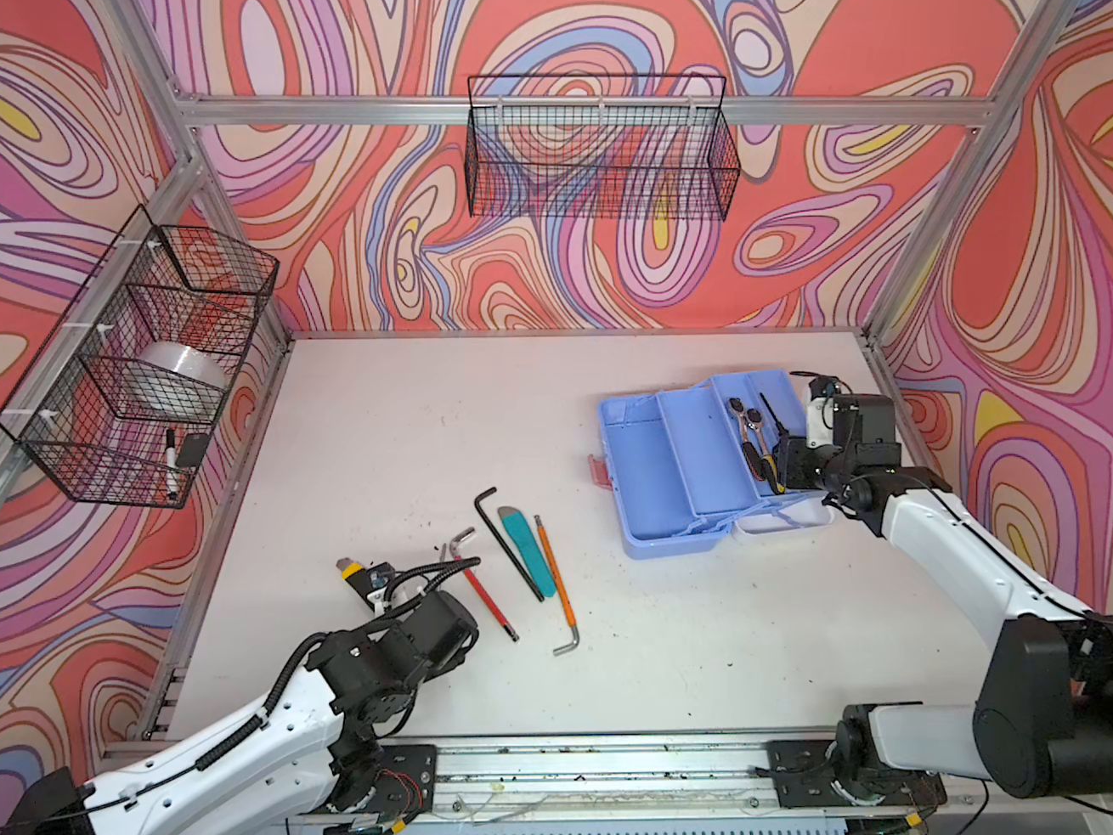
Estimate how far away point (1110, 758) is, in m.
0.425
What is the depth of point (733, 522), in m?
0.901
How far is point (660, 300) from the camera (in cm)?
123.4
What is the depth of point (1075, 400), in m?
0.797
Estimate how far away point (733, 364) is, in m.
1.259
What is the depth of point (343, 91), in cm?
91.6
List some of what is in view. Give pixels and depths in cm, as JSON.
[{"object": "orange handled screwdriver", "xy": [545, 538], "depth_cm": 95.2}, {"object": "aluminium front rail", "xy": [517, 776], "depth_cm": 76.2}, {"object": "silver tape roll", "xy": [181, 356], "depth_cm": 75.5}, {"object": "teal utility knife", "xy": [523, 536], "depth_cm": 95.5}, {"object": "black hex key", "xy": [478, 506], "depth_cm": 98.8}]
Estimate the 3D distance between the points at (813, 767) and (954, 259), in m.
0.828
